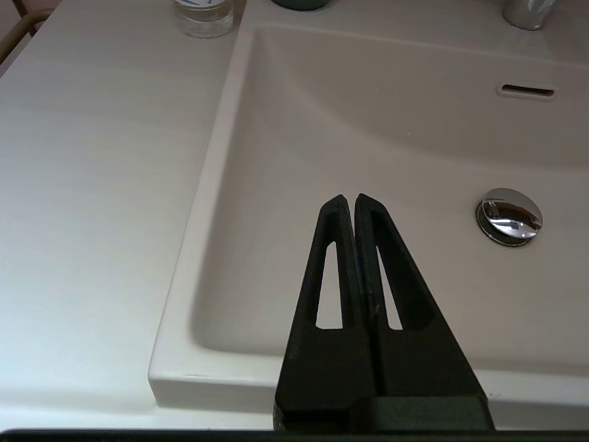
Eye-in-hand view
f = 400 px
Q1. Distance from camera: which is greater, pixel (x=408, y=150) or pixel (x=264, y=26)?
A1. pixel (x=408, y=150)

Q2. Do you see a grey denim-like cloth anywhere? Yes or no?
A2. no

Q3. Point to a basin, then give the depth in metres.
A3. (x=413, y=147), 0.432 m

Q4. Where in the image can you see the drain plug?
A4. (x=510, y=217)

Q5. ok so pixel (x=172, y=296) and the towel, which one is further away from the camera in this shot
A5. no towel visible

